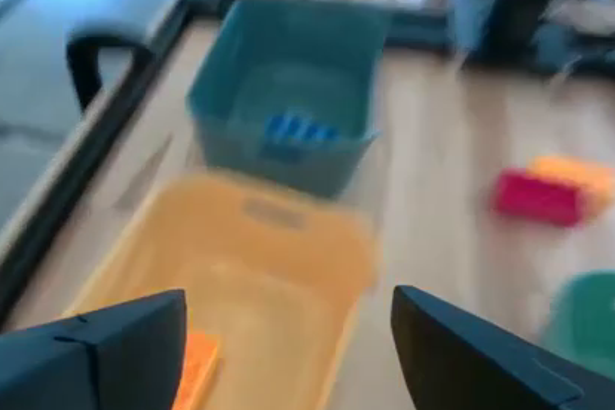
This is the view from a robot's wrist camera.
Lengthwise, the red block at (x=532, y=198) comes in at around 6.9cm.
The width across the red block at (x=532, y=198) works out to 3.2cm.
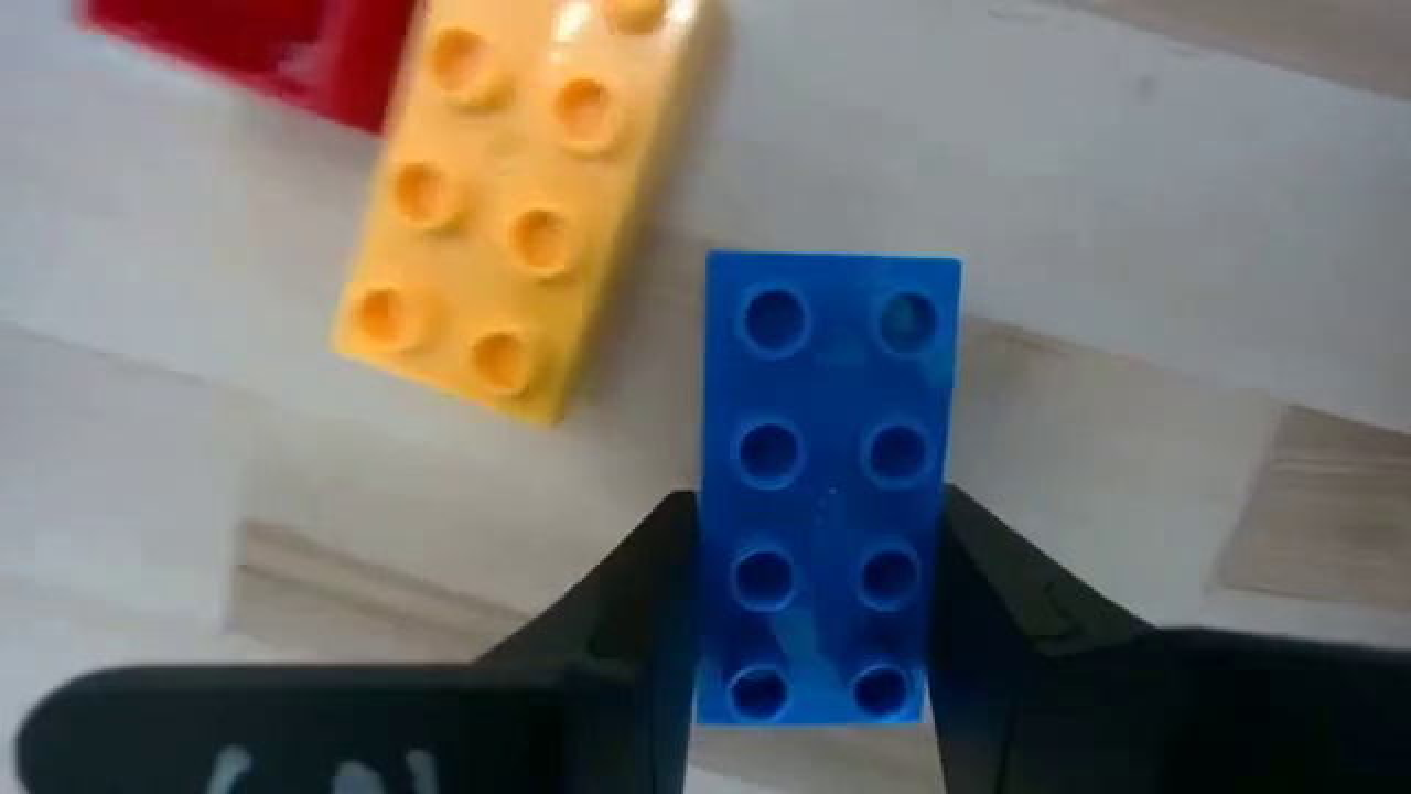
Lengthwise, the blue brick at (x=830, y=323) comes in at around 5.9cm.
The width across the blue brick at (x=830, y=323) works out to 2.9cm.
